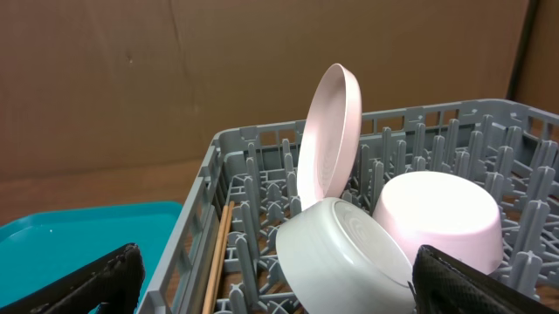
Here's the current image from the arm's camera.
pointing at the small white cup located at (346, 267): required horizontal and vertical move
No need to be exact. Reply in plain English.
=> 43 millimeters to the right and 65 millimeters down.
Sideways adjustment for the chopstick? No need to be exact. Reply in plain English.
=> It comes to 67 millimeters to the left.
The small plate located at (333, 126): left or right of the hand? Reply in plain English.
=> Easy: right.
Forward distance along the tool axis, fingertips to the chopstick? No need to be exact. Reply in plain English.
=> Around 182 millimeters to go.
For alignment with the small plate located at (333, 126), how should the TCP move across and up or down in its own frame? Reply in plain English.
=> Move the gripper 69 millimeters to the right and 44 millimeters down.
